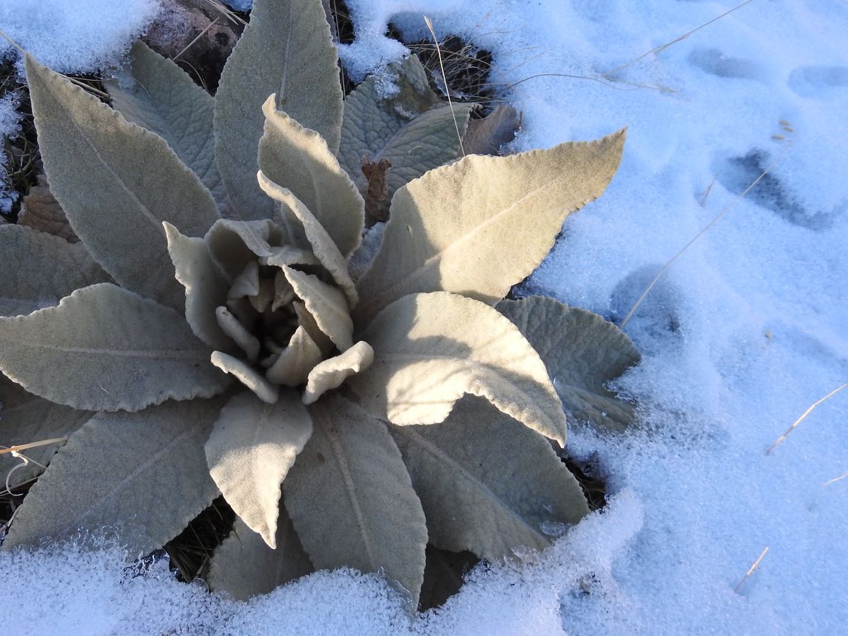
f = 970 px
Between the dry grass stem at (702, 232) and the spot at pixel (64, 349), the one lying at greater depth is the dry grass stem at (702, 232).
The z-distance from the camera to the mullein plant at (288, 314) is 464 mm.
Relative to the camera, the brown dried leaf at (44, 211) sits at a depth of 506 mm.
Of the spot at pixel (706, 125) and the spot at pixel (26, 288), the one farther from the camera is the spot at pixel (706, 125).
